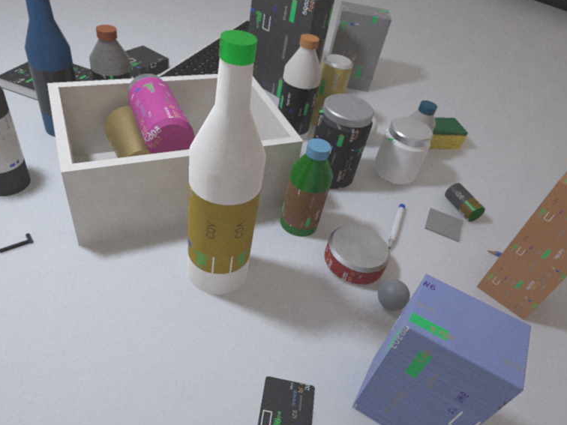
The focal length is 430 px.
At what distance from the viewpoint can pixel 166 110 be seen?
532 mm

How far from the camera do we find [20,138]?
0.678 meters

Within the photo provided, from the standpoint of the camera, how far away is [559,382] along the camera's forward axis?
515 mm

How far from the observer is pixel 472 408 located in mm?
359

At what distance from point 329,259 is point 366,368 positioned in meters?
0.147

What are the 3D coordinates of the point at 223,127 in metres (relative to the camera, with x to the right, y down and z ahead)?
(-0.054, -0.076, 0.385)

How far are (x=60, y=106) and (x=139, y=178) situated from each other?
15.6 centimetres

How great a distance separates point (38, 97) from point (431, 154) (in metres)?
0.695

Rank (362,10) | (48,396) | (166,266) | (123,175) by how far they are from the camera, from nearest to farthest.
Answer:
1. (48,396)
2. (123,175)
3. (166,266)
4. (362,10)

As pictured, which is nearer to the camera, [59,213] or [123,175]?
[123,175]

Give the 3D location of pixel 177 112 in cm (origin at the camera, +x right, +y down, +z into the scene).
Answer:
(-13.4, -12.7, 53.9)

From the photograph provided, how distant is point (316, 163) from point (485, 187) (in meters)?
0.407

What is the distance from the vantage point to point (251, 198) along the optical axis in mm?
435

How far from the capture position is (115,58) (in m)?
0.673

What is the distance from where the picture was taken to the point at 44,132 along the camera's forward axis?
0.699 meters

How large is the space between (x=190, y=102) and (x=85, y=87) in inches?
6.12

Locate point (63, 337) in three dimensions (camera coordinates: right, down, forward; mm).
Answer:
(-235, 134, 453)

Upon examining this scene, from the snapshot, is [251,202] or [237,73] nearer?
[237,73]

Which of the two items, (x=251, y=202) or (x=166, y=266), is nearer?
(x=251, y=202)

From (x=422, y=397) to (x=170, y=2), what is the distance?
120.5 centimetres

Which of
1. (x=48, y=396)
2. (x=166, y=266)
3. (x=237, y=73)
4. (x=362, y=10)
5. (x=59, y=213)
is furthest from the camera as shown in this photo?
(x=362, y=10)

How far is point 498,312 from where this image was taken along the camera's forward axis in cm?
37.0

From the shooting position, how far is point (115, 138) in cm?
60.3
